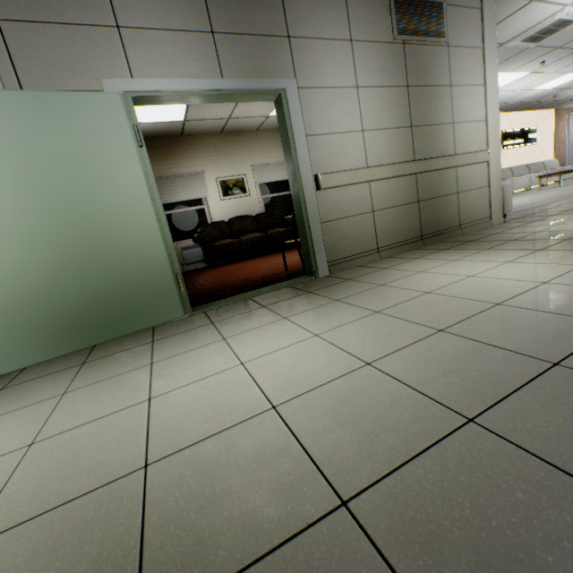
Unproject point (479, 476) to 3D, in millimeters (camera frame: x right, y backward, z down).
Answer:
(502, -746, 495)

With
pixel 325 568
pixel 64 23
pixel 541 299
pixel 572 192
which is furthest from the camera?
pixel 572 192

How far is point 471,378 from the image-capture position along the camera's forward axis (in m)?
1.13

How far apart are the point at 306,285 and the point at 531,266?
1.99 meters

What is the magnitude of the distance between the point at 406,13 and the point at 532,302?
3.94m

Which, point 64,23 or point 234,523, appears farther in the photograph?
point 64,23

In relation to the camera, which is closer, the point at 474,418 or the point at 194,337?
the point at 474,418

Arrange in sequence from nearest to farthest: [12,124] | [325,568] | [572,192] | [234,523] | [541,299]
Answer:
1. [325,568]
2. [234,523]
3. [541,299]
4. [12,124]
5. [572,192]

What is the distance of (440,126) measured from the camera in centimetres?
403

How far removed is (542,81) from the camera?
28.4 feet

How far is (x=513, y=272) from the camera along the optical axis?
2.26 meters

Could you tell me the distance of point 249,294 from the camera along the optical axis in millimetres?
3270

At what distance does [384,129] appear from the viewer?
366cm

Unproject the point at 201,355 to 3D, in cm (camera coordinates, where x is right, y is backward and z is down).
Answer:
(-56, -188, 46)

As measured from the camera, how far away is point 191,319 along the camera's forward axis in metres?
2.83

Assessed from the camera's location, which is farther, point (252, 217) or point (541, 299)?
point (252, 217)

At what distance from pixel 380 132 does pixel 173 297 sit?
3200 mm

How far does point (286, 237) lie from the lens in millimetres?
7500

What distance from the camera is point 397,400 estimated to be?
3.58 ft

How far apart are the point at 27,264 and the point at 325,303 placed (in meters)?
2.38

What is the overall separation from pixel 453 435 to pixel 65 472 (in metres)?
1.37

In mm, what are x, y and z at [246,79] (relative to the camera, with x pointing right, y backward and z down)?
(-401, -2887, -2088)

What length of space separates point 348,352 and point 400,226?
2.97 m
